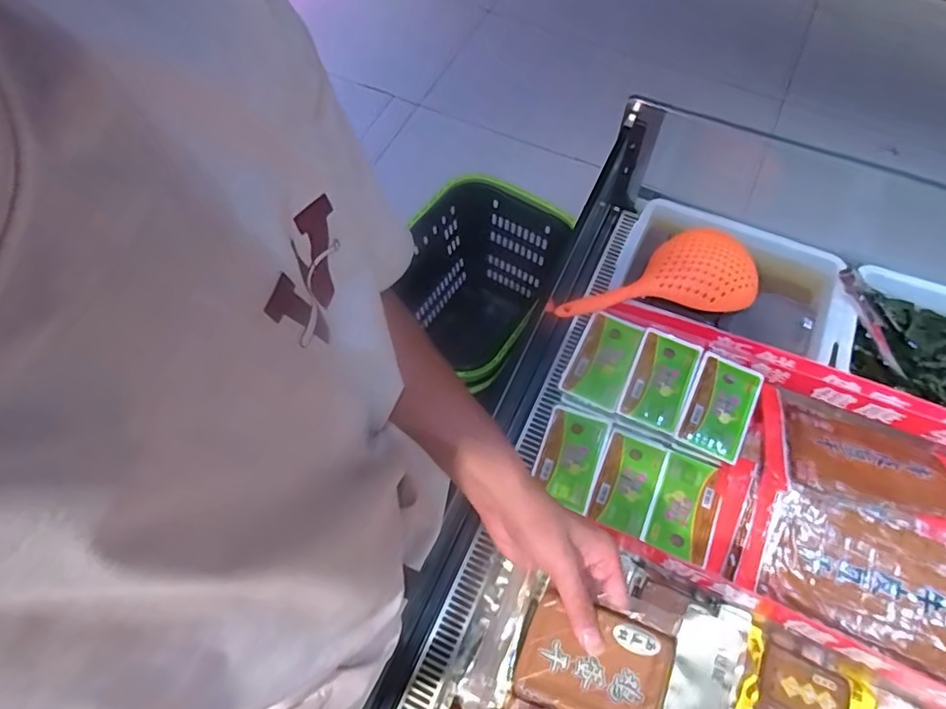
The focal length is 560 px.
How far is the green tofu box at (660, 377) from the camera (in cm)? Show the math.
Endpoints: (677, 338), (644, 426)
Real span: about 13.6 cm
Span in the image = sqrt((677 - 644)^2 + (426 - 338)^2) = 94 px
Distance from the camera = focal length * real span / span in the image = 560 * 13.6 / 94 = 81.0 cm
